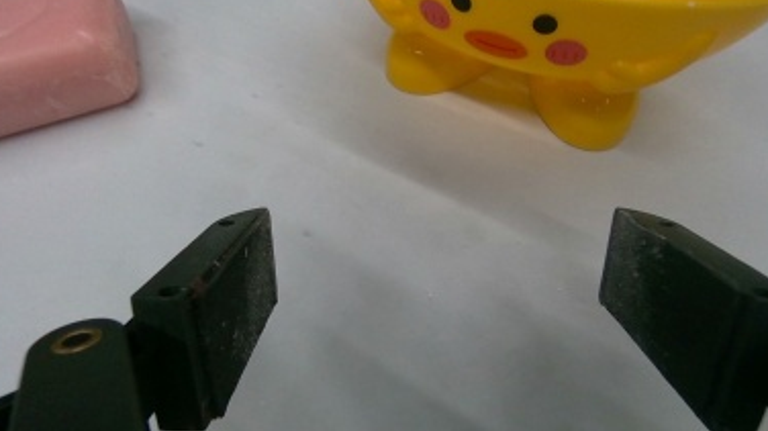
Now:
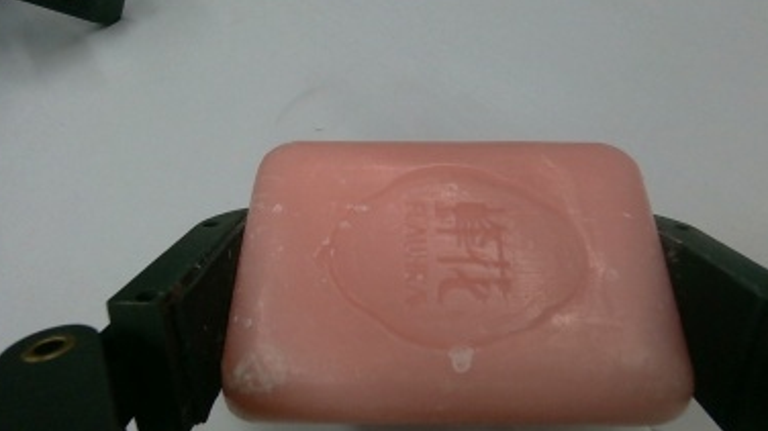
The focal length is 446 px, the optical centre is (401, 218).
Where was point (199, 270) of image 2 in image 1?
on the gripper
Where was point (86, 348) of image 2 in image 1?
on the gripper
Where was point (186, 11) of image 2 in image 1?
out of view
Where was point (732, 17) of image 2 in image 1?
out of view
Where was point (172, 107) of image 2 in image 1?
out of view
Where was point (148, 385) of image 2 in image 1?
on the gripper
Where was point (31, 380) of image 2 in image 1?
on the gripper
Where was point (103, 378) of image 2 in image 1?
on the gripper
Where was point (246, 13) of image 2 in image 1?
out of view
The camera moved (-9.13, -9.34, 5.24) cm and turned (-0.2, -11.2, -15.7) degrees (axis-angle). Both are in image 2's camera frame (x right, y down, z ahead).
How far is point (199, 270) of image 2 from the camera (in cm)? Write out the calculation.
Match in image 1: it moves with the camera, so can't triangulate
Estimated depth ≈ 7.2 cm
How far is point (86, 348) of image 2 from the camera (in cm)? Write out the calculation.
Match in image 1: it moves with the camera, so can't triangulate
Estimated depth ≈ 6.0 cm
